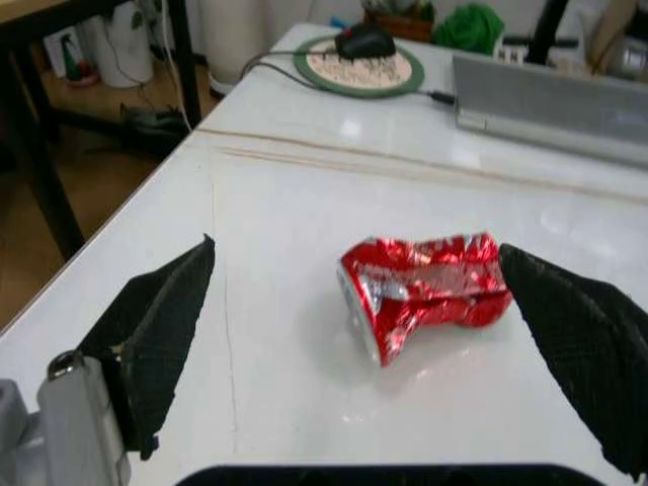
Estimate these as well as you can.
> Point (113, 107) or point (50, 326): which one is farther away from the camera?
point (113, 107)
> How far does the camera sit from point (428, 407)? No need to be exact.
20 centimetres
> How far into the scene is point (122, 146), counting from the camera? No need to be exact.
182 centimetres
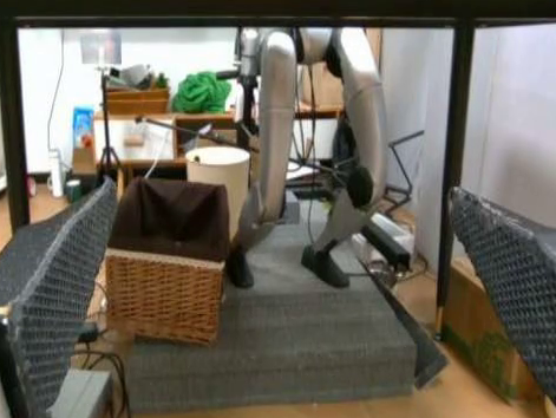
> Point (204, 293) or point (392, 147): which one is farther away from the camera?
point (392, 147)
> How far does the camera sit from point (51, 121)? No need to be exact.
237 centimetres
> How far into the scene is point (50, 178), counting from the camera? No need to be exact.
243 centimetres
